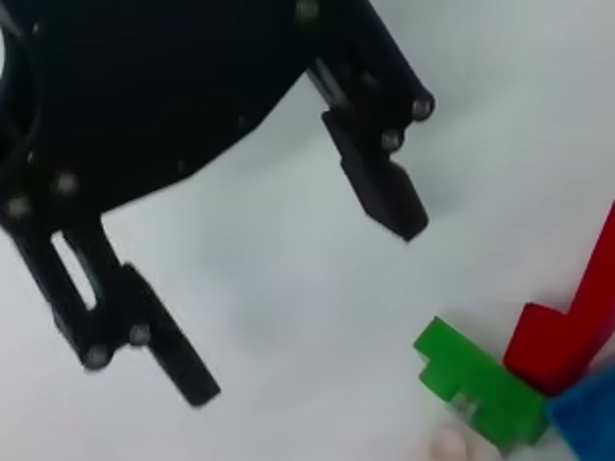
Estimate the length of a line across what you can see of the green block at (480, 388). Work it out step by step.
Real size ≈ 3.5 cm
Edge pixels: (420, 337), (538, 438)
Apparent size = √((538 - 420)² + (438 - 337)²) = 155 px
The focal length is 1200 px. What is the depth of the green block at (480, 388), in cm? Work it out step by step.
Distance from the camera = focal length × real size / apparent size = 1200 × 3.5 / 155 = 27.1 cm
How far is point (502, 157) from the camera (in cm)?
31.7
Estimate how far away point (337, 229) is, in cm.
32.4
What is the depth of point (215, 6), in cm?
21.8
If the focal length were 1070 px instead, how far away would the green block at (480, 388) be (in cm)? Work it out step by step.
Distance from the camera = focal length × real size / apparent size = 1070 × 3.5 / 155 = 24.2 cm
